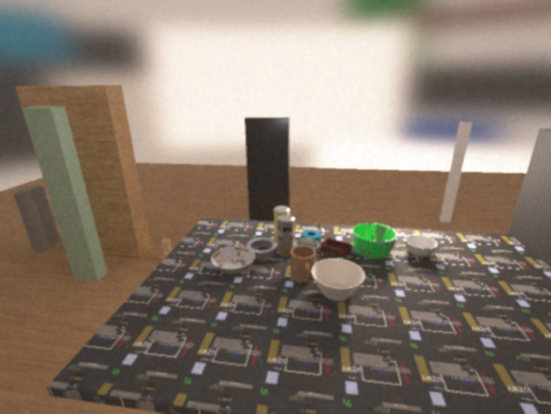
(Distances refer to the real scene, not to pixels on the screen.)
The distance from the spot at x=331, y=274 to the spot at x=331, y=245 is 210 mm.
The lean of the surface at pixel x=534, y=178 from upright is 0°.
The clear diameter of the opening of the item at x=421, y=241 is 94 mm.
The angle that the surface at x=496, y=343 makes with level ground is 0°.
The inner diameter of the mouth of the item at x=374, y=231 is 137 mm.
